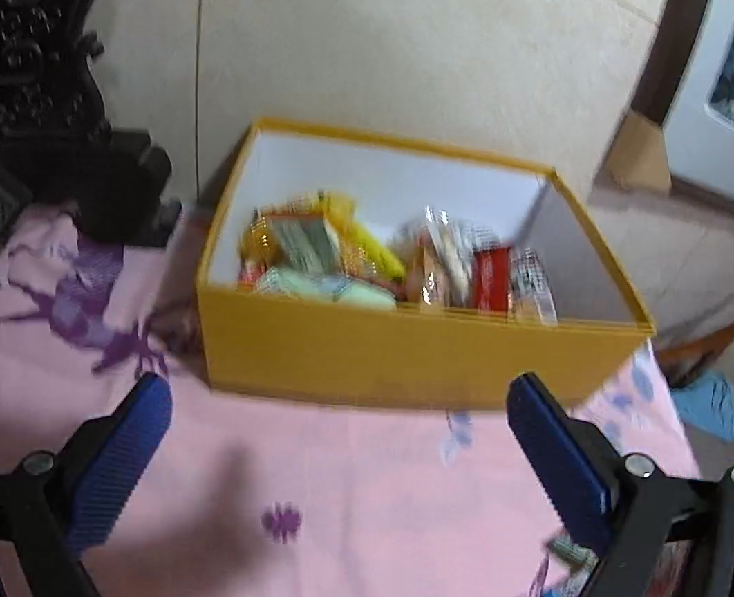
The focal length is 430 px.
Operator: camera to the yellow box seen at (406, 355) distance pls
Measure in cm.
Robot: Approx. 26.4 centimetres
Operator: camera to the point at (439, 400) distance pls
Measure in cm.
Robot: Approx. 31.4 centimetres
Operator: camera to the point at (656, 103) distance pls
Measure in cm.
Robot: Approx. 35.7 centimetres
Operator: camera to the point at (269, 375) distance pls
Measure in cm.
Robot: Approx. 28.1 centimetres
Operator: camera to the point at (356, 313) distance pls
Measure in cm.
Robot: Approx. 23.3 centimetres
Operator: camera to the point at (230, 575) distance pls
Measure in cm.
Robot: Approx. 21.6 centimetres
